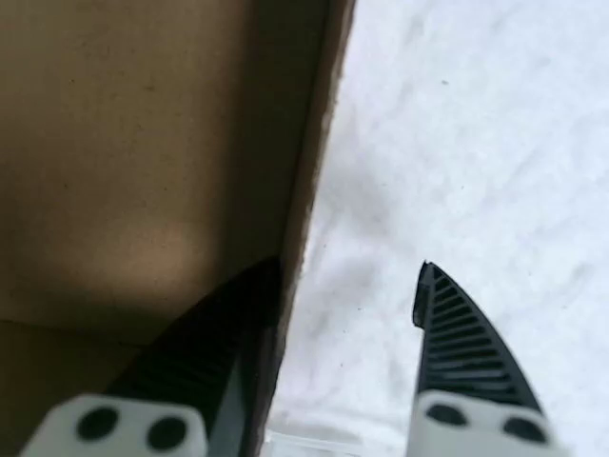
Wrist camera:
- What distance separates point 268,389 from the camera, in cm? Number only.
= 11.4
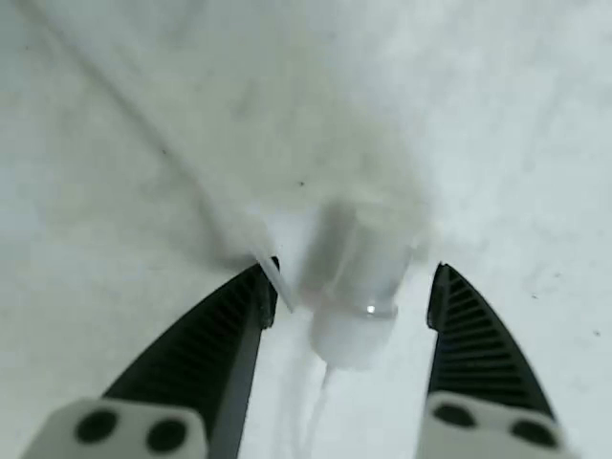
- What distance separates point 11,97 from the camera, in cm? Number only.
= 10.0
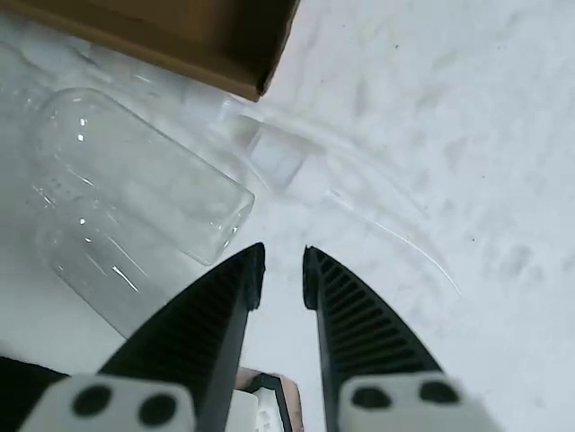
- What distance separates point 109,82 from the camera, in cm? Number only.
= 18.7
